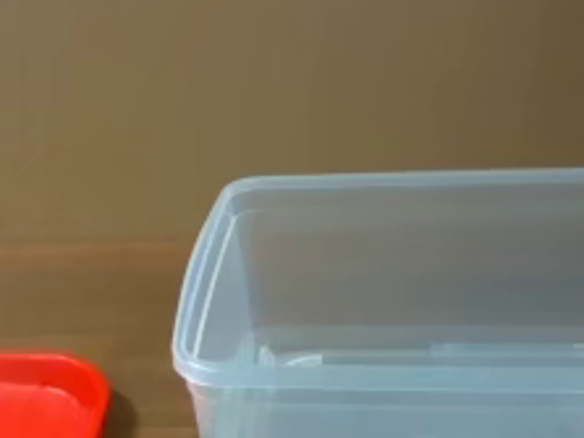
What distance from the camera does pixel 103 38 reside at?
573 mm

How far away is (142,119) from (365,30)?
16.4 cm

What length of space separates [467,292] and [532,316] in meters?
0.037

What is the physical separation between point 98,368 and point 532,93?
1.109ft

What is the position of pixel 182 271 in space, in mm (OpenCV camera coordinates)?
(-77, 37, 584)

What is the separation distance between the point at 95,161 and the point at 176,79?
0.086 m

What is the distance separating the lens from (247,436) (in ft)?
0.966

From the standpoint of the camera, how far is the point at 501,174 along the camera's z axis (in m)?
0.431

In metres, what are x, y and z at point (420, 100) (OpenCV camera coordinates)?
(0.086, -0.079, 0.590)

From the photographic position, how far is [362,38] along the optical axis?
572 mm

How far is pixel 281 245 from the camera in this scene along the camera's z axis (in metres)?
0.447

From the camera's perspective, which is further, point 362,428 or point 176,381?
point 176,381

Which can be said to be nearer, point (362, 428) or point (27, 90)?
point (362, 428)

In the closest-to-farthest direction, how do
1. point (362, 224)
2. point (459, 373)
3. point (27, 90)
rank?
point (459, 373) → point (362, 224) → point (27, 90)

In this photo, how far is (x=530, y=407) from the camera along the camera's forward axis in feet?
0.925

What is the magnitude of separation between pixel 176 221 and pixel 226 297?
0.861ft

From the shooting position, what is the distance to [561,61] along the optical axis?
57.8cm

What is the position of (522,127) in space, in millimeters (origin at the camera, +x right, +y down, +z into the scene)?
(156, -62, 596)

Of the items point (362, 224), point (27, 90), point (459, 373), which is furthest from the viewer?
point (27, 90)

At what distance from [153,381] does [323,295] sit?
0.344 ft

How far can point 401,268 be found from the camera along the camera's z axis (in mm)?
454

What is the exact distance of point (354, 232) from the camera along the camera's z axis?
0.443m

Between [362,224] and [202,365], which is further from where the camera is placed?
[362,224]
